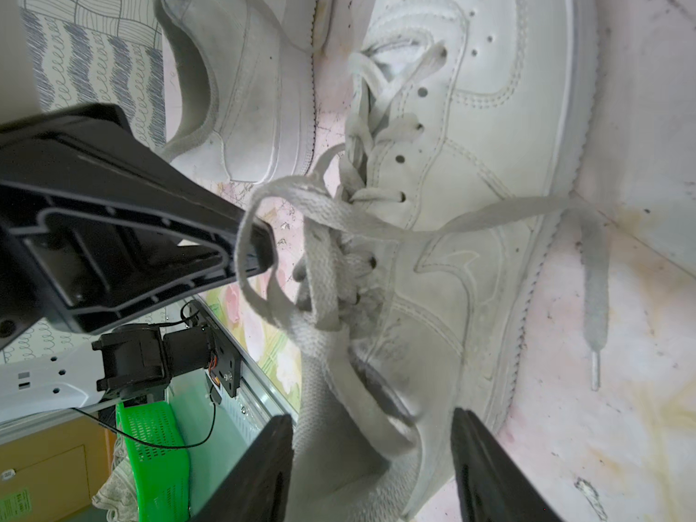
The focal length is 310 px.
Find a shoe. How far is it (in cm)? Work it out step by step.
Position in the image: (245, 134)
Edges: (179, 82), (312, 82)
Apparent span = 312 - 179 = 133 px
Physical span ≈ 10.3 cm
Distance = focal length × physical span / apparent span = 310 × 10.3 / 133 = 24.0 cm
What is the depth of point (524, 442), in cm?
17.2
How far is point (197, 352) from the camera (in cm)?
47.7
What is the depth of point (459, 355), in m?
0.118
